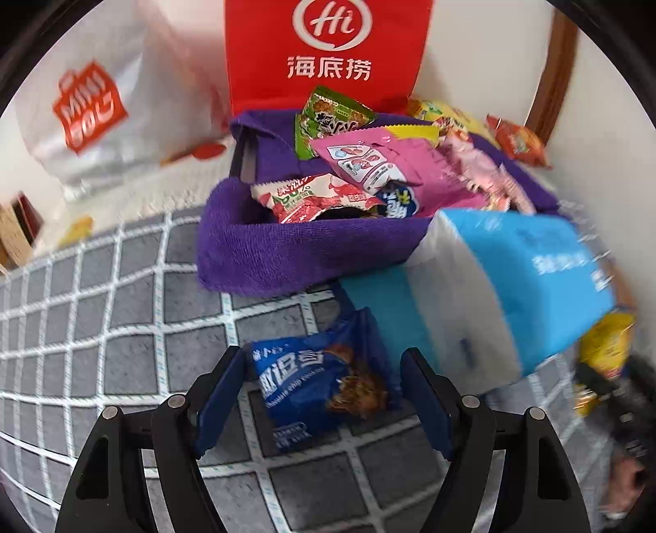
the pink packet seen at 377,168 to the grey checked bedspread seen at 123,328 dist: 179 mm
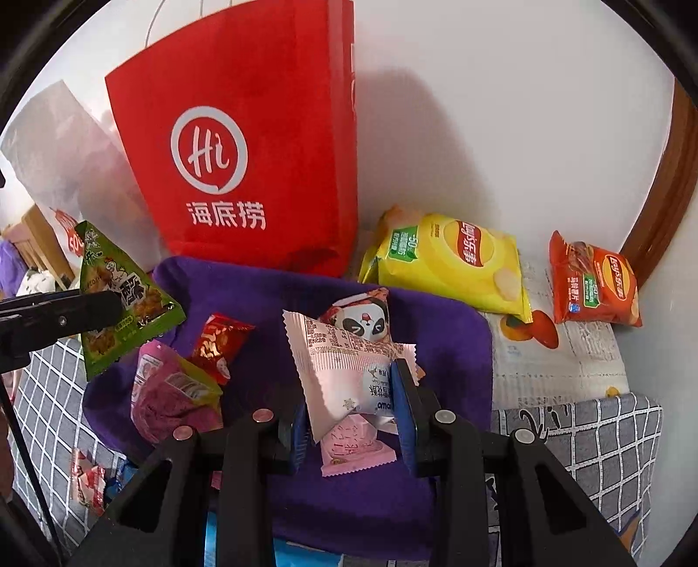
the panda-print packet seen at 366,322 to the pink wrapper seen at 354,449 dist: 89 mm
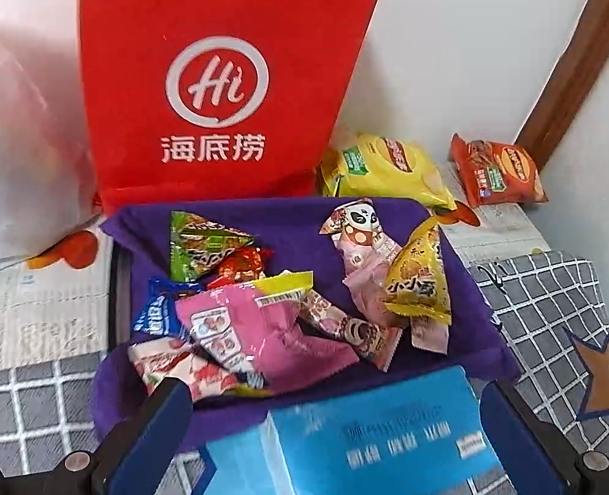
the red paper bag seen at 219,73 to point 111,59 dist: 89 mm
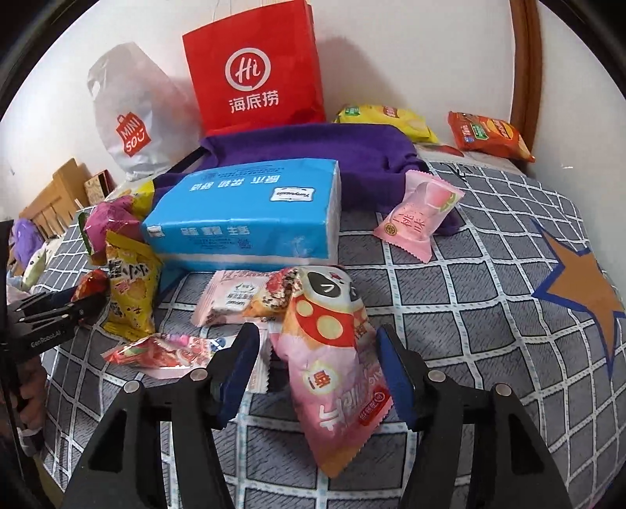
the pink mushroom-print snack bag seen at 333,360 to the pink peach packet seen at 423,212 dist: 137 mm
